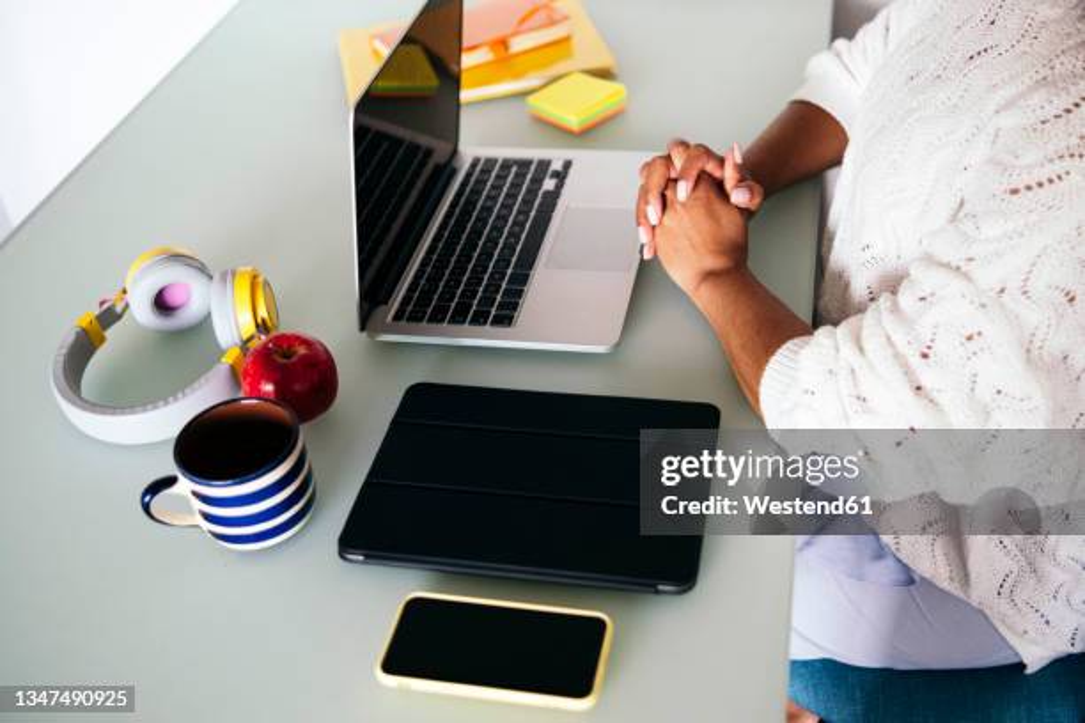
Width of the smartphone yellow case at pixel column 499, row 691 please. Tell me briefly.
=> It's about 2.6in across.
From the camera's point of view, is the blue and white striped mug at pixel column 238, row 475 or the headphone headband at pixel column 144, row 300 farther away? Tell me briefly.
=> the headphone headband
What would you say the width of the smartphone is? Tell me briefly.
=> Probably around 2.6in.
wondering how long the smartphone yellow case at pixel column 499, row 691 is
Tell me briefly.
=> It's about 5.8in long.
The tablet case at pixel column 520, row 489: how long? Tell me briefly.
=> It comes to about 9.8in.
Which is nearer to us in this shot, the tablet case at pixel column 520, row 489 or the laptop keyboard at pixel column 486, row 245? Tell me briefly.
=> I'd say the tablet case.
What is the longest dimension of the smartphone? Tell me briefly.
=> Roughly 5.7in at its longest.
What distance is there between the laptop keyboard at pixel column 486, row 245 and the smartphone at pixel column 497, row 651? Tell me briefly.
=> Just about 18.0in.
